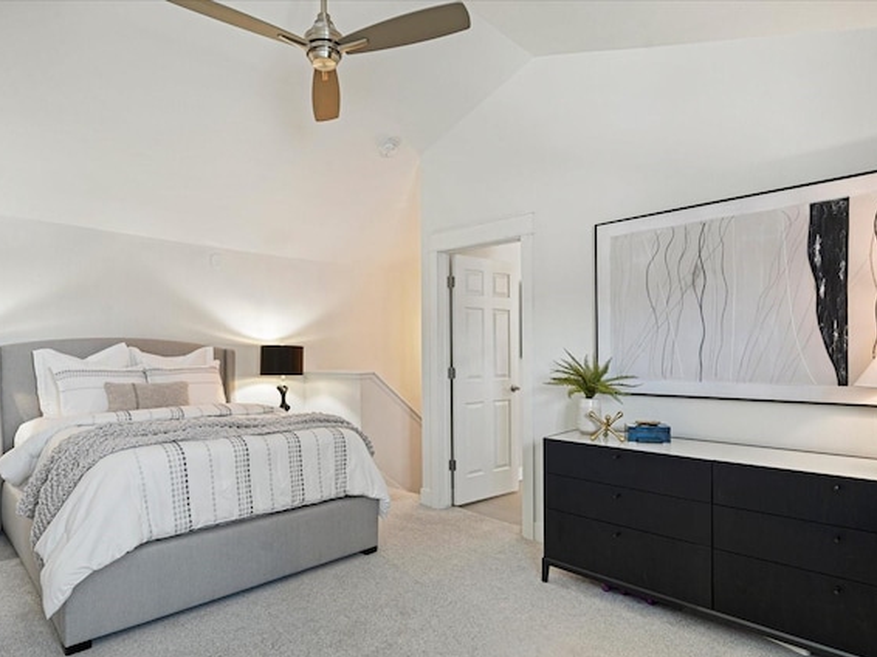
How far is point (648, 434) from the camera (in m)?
2.676
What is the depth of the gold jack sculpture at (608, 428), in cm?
286.9
